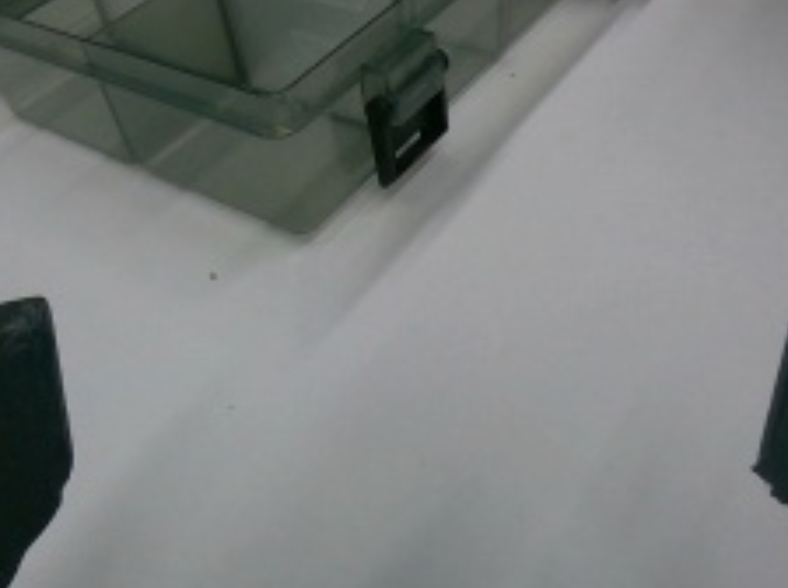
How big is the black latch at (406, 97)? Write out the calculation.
Physical size ≈ 3.1 cm
Endpoints: (406, 43), (406, 169)
Apparent size = 169 − 43 = 126 px
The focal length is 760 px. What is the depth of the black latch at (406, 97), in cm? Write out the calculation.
Depth = focal length × physical size / apparent size = 760 × 3.1 / 126 = 18.7 cm
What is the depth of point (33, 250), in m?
0.203
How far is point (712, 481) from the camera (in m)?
0.139
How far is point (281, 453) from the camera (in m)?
0.154
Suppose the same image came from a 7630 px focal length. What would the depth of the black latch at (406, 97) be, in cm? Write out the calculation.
Depth = focal length × physical size / apparent size = 7630 × 3.1 / 126 = 187.7 cm
